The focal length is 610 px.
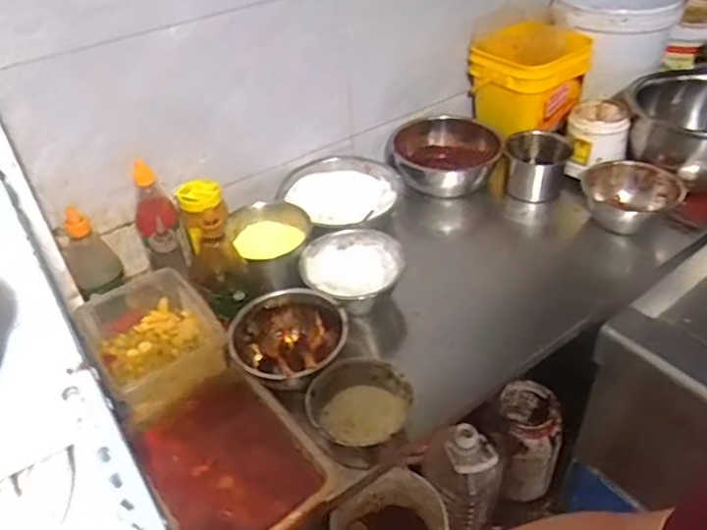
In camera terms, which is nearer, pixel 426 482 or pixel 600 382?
pixel 600 382

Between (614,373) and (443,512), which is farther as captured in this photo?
(443,512)

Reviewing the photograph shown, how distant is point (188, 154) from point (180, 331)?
362mm

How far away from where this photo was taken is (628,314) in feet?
3.270

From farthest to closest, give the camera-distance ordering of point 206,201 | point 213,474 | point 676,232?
point 676,232, point 206,201, point 213,474

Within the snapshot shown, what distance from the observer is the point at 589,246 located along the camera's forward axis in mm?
1148

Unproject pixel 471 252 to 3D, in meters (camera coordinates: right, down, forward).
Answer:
(0.235, -0.024, 1.209)

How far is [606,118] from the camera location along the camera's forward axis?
3.857 ft

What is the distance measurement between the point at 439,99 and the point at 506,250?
1.326ft

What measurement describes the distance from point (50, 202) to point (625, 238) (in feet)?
3.278

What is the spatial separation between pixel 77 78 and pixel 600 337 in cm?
93.7

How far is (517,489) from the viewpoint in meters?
1.430

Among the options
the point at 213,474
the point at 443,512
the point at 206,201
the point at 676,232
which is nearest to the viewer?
the point at 213,474

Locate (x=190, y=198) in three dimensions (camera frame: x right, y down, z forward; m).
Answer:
(-0.277, -0.113, 1.037)

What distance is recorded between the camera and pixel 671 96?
4.016 feet

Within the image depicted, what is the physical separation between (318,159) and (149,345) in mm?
485

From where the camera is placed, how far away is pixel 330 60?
1.221m

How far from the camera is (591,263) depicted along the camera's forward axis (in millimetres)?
1160

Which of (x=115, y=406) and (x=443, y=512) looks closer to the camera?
(x=115, y=406)

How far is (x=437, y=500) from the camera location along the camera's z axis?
50.14 inches

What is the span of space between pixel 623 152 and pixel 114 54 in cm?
97.1

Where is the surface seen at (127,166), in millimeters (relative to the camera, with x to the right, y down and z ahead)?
(-387, -169, 1038)

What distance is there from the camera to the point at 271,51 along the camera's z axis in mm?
1160
